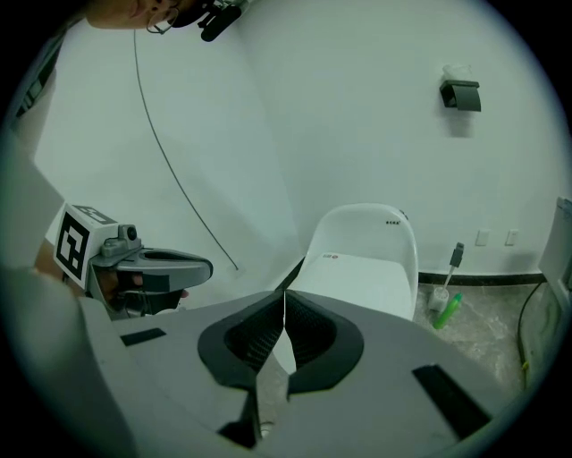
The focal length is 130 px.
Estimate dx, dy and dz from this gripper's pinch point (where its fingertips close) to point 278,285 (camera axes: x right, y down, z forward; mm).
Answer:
(-53, 366, 783)

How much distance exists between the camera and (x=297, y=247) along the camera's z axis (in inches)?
41.65

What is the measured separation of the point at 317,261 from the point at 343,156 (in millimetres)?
576

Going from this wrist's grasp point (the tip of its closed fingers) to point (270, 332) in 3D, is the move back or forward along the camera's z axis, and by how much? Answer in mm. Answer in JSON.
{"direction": "back", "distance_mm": 30}

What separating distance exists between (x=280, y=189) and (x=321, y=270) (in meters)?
0.626

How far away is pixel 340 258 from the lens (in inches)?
18.59

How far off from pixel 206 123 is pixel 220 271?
0.719 m

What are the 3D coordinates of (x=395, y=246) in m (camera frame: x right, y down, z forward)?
(0.369, 0.072, 0.385)

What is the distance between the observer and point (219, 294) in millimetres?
582

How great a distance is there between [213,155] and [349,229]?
0.686 metres

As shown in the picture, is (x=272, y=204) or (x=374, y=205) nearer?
(x=374, y=205)

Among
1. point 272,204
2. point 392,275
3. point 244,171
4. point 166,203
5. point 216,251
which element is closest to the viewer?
point 392,275

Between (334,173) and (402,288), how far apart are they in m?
0.656

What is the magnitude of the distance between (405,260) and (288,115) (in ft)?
3.160

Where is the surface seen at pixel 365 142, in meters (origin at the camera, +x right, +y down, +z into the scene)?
(0.402, -0.422, 0.569)

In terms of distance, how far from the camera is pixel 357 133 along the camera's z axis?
0.574 meters

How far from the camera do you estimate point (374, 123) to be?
504 mm

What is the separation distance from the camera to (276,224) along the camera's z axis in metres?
0.883

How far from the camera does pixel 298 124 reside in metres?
0.715

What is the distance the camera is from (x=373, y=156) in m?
0.580

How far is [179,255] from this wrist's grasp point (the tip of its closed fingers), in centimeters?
13.6

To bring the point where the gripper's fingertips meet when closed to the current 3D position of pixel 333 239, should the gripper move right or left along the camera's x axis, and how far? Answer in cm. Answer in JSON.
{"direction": "right", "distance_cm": 19.7}

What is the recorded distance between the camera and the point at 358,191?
700mm

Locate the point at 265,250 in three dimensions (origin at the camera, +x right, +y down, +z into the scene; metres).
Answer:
(-0.130, 0.157, 0.815)

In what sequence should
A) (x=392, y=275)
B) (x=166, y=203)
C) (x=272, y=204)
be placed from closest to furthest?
(x=392, y=275), (x=166, y=203), (x=272, y=204)

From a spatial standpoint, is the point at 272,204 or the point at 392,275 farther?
the point at 272,204

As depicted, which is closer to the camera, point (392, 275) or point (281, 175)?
point (392, 275)
